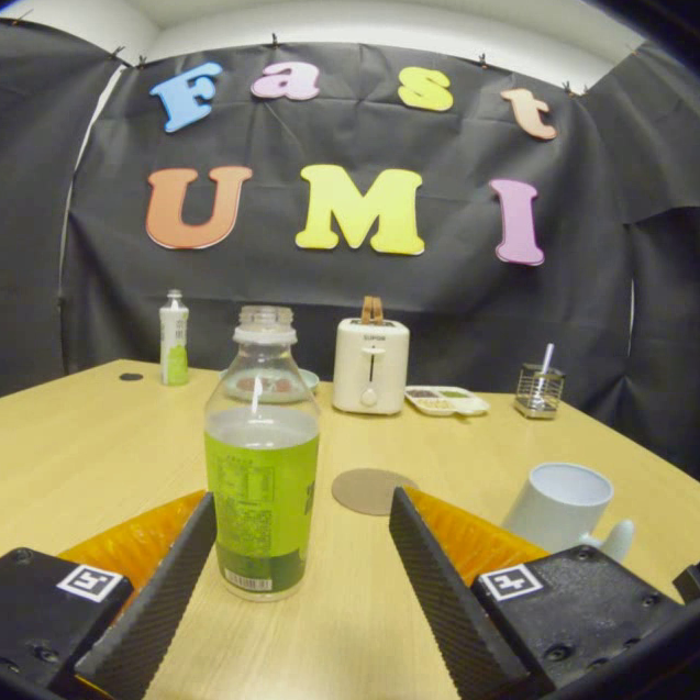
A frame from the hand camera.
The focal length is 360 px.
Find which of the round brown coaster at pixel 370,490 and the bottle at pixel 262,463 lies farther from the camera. round brown coaster
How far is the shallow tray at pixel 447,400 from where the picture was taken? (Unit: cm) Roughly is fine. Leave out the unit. 63
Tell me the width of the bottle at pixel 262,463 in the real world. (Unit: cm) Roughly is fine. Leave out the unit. 5
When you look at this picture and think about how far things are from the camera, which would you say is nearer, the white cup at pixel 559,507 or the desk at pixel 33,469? white cup
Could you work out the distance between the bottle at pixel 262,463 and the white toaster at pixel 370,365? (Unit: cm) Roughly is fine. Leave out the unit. 43
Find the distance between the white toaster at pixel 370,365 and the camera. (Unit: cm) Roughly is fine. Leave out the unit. 57
